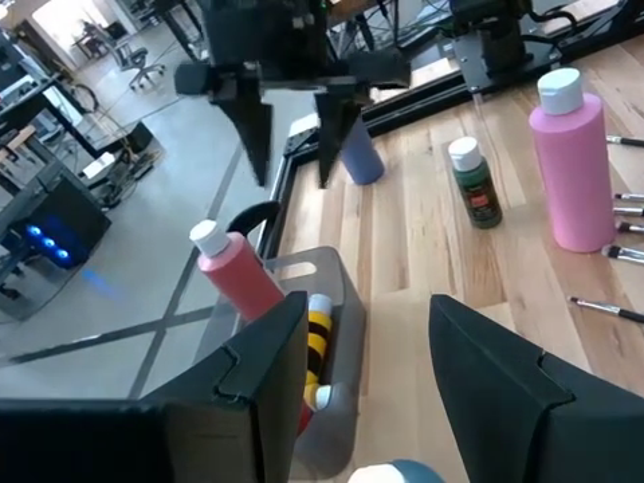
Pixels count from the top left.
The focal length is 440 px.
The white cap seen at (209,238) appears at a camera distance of 0.3 m.
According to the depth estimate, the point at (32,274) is 3.5 m from the camera.
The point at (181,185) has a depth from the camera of 3.4 m.
